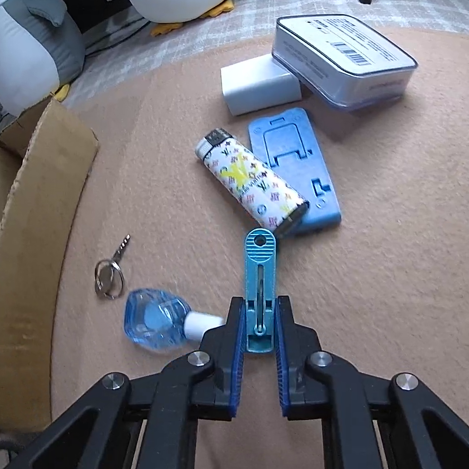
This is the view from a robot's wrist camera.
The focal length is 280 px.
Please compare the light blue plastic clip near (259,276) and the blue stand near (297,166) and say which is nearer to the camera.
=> the light blue plastic clip
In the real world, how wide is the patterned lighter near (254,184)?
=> around 2.3 cm
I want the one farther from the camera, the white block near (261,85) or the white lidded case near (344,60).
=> the white block
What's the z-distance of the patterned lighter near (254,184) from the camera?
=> around 13.1 cm
